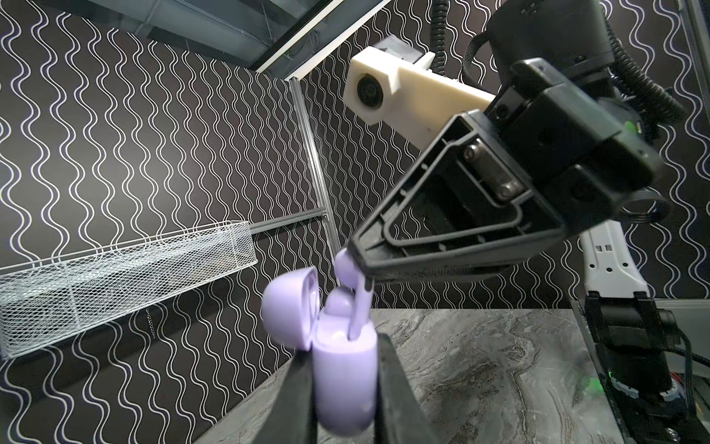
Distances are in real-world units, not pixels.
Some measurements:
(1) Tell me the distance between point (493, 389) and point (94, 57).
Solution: 1082 millimetres.
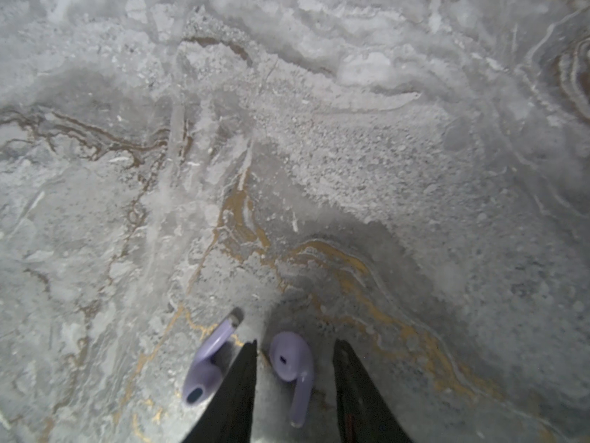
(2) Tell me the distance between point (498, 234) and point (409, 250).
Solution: 36 millimetres.
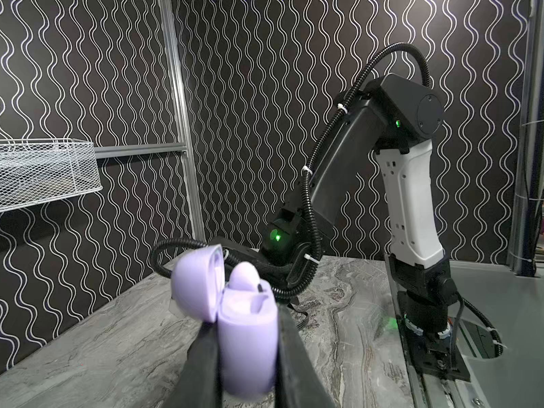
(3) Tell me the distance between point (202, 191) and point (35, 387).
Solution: 704 millimetres.
